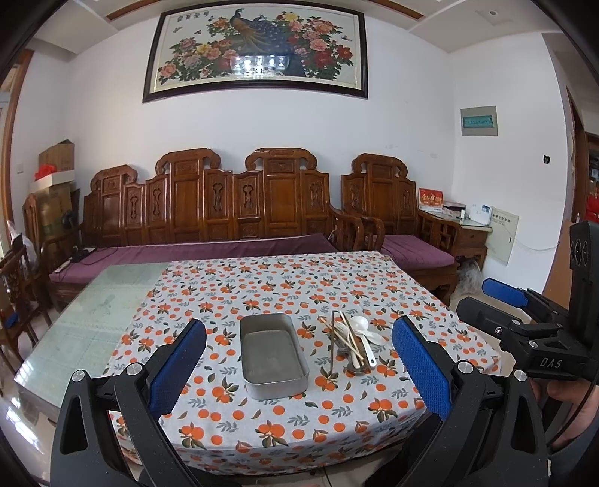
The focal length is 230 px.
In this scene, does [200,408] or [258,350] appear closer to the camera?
[200,408]

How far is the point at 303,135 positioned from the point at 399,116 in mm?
895

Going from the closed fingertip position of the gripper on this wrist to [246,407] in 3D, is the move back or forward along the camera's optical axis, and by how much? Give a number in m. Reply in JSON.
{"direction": "forward", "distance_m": 0.218}

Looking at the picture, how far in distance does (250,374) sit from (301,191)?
1.40 meters

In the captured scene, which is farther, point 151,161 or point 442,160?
point 442,160

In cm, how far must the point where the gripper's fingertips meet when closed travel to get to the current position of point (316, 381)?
36.3

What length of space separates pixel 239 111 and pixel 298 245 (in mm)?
1093

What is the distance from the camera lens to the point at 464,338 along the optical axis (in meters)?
0.49

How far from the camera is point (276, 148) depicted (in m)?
1.57

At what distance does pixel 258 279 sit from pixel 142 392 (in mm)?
766

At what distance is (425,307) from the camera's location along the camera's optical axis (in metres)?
0.65

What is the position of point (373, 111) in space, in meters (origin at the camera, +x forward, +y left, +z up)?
(1.563, -0.608, 1.183)

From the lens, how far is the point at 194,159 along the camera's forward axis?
4.738 ft

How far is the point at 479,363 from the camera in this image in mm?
398

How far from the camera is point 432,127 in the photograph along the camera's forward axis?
166.9 cm

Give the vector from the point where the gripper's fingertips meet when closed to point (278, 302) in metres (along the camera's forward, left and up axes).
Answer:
(0.555, 0.062, -0.109)

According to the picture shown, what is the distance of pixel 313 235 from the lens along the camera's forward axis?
5.436ft

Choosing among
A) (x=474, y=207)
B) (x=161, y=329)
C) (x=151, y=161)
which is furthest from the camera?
(x=474, y=207)

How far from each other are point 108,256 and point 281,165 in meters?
1.44

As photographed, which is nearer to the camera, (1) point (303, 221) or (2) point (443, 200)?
(1) point (303, 221)

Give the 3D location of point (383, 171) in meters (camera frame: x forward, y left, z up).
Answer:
(1.705, -0.688, 0.685)

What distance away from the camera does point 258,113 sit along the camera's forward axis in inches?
57.11

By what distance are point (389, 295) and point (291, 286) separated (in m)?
0.34

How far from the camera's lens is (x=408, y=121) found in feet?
5.34

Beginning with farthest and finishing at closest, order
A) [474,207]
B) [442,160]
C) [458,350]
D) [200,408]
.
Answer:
[442,160] → [474,207] → [458,350] → [200,408]

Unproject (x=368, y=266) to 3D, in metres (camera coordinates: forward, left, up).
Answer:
(0.951, -0.297, -0.048)

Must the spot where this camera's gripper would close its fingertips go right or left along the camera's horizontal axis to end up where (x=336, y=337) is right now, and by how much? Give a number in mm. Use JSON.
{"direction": "right", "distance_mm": 93}
